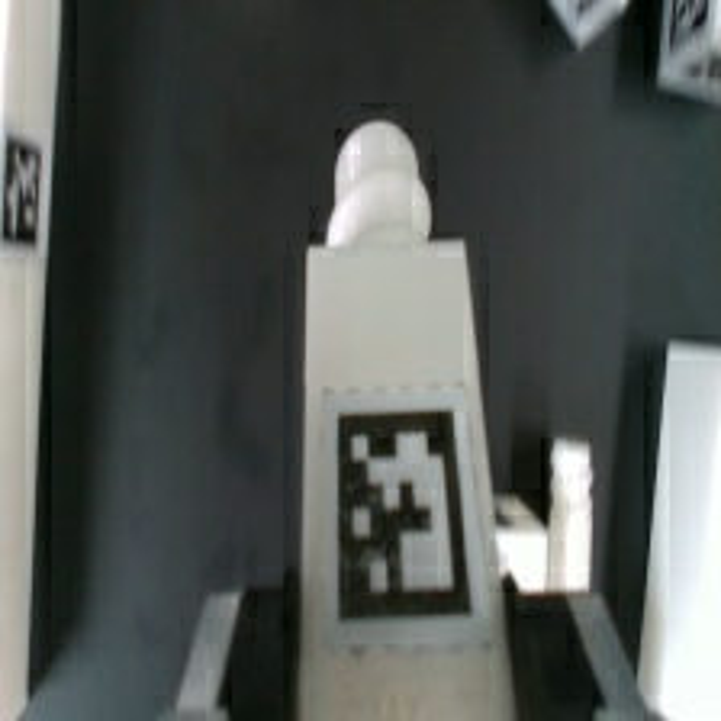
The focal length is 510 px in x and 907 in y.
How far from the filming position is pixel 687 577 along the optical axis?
0.199 m

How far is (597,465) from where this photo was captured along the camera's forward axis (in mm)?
204

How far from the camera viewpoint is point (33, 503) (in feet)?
0.602

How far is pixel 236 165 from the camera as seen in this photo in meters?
0.187

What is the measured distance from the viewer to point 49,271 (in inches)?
7.23

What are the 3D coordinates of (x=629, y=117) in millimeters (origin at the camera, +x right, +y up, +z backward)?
(103, 52, -200)

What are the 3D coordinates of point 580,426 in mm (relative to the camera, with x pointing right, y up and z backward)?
(86, -16, -203)

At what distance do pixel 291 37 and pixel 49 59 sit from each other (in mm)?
84

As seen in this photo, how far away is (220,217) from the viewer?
188mm

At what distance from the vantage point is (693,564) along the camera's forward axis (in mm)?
199

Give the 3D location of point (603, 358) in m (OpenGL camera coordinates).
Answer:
(0.094, -0.001, -0.203)

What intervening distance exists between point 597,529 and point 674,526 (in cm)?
2.9

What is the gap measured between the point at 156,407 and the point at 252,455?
0.036m

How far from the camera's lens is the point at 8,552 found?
0.563ft

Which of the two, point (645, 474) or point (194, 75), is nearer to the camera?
point (194, 75)

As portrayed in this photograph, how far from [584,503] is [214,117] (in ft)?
0.515

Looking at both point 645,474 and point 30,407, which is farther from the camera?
point 645,474

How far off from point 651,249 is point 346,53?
5.03 inches

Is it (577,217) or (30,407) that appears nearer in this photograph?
(30,407)

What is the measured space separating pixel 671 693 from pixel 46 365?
245 millimetres

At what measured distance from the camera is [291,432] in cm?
19.3
